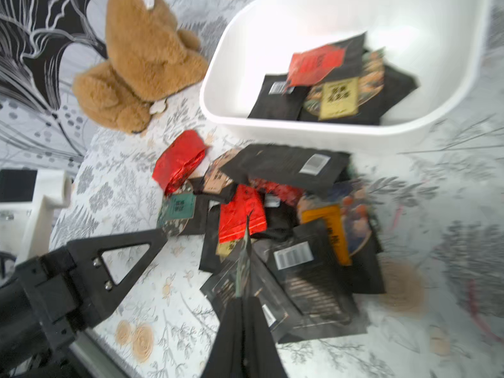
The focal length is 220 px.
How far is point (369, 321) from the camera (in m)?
0.175
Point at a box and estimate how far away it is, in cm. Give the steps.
Pixel: (270, 128)
Edge pixels: (207, 74), (479, 74)
Apparent size = 479 - 207 = 272 px
True size ~ 24.5 cm
Distance from the camera = focal length * true size / apparent size = 220 * 24.5 / 272 = 19.8 cm
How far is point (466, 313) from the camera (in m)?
0.152
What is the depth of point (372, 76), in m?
0.213
